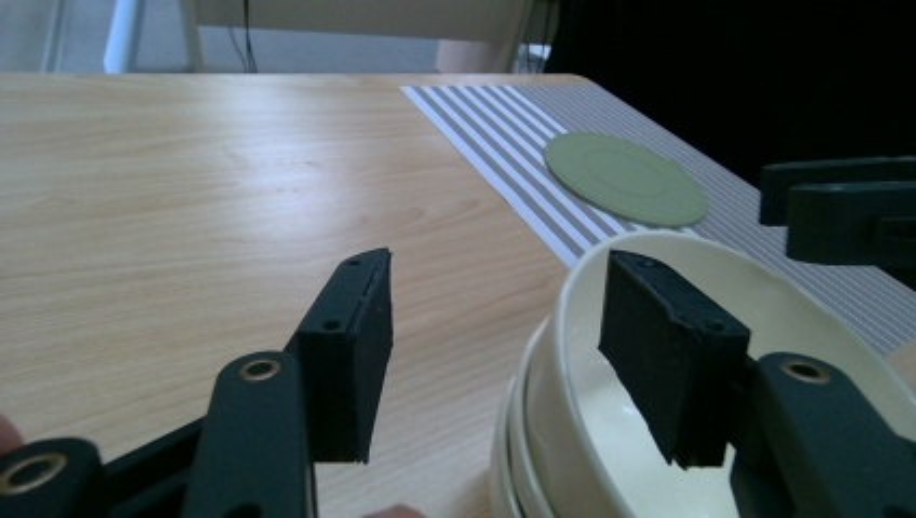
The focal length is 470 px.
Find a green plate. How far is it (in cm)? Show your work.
Position in the image: (627, 180)
Edge pixels: (544, 151), (704, 205)
Size in the image = sqrt((704 - 544)**2 + (205 - 151)**2) = 169 px
Actual size ~ 15.8 cm
Distance from the camera = focal length * actual size / size in the image = 470 * 15.8 / 169 = 43.9 cm
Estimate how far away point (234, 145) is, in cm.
36.0
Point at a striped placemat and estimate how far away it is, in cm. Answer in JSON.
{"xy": [500, 121], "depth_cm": 49.1}
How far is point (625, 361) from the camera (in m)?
0.093
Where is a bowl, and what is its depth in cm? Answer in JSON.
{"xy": [593, 491], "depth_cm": 8.6}
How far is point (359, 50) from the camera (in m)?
2.280
